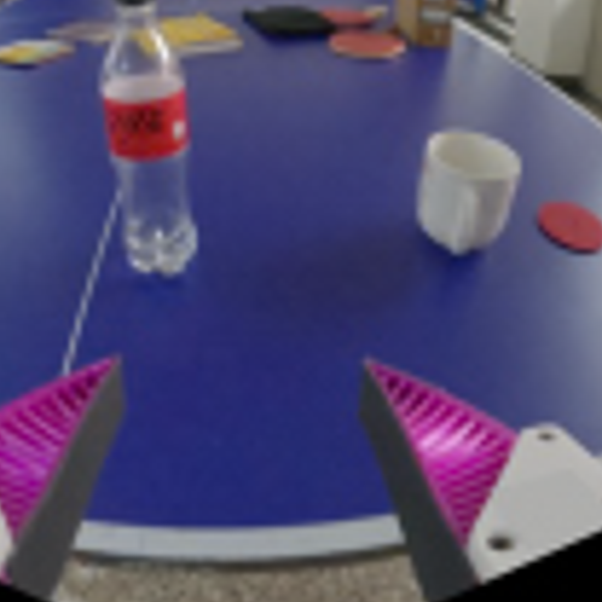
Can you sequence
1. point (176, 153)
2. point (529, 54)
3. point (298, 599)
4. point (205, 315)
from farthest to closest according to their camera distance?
point (529, 54), point (298, 599), point (205, 315), point (176, 153)

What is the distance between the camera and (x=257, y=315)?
401 millimetres

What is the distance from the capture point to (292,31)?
101.9 centimetres

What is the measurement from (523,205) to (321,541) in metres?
0.431

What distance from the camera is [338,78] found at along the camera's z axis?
82.0 centimetres

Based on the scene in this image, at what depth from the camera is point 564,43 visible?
2.794 meters

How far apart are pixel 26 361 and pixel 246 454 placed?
17.9cm

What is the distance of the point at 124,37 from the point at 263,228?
0.231m

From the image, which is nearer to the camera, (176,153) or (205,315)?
(176,153)

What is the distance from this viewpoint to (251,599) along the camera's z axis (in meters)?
0.898

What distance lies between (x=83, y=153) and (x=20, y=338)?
32.1cm

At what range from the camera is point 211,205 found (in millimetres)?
512

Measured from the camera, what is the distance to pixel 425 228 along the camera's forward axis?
465mm

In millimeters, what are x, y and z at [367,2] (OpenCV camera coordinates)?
(229, -899, 1358)

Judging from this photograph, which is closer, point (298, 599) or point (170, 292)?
point (170, 292)

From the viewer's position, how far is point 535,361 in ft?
1.210

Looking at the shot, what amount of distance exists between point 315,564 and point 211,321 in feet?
0.675

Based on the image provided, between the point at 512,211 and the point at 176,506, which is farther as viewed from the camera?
the point at 512,211

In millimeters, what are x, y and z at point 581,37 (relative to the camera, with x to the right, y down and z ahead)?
(2043, -1665, 2783)

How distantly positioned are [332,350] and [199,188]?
0.262 m

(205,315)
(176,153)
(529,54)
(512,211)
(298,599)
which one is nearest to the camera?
(176,153)

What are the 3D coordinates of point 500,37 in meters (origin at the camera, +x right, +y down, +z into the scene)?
(1.876, -2.225, 3.849)

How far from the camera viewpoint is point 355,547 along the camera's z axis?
0.859 ft
